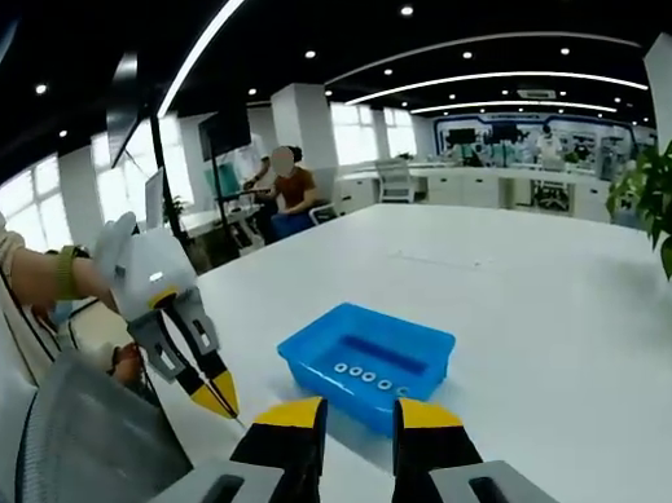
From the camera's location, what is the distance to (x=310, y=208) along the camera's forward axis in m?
2.320

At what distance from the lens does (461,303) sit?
40.0 centimetres

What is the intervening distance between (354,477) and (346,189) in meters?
3.662

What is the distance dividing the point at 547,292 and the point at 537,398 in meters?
0.244

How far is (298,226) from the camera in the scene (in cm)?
226.2

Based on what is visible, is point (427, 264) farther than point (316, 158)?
No

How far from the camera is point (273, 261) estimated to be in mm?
758

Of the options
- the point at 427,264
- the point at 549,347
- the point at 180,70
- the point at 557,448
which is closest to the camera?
the point at 557,448

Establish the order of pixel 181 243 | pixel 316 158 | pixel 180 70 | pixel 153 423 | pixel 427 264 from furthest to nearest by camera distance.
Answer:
1. pixel 316 158
2. pixel 180 70
3. pixel 181 243
4. pixel 427 264
5. pixel 153 423

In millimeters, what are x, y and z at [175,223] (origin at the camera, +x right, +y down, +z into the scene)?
(-579, -109, 859)

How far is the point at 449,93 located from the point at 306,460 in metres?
6.633

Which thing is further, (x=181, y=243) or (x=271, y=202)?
(x=271, y=202)

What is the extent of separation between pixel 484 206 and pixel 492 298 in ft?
7.723

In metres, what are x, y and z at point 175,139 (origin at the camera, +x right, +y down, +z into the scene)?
(-2.589, -1.822, 3.554)

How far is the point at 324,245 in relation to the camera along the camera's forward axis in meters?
0.820

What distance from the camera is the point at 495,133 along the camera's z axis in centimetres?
451.9

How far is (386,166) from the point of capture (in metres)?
3.043

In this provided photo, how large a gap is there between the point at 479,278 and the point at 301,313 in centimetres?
33.6

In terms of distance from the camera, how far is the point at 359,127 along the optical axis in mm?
5584

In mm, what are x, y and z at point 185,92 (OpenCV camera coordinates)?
(-2261, -2375, 3089)

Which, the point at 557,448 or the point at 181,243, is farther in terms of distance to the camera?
the point at 181,243

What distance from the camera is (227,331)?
43.8 centimetres

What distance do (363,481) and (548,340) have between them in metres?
0.287
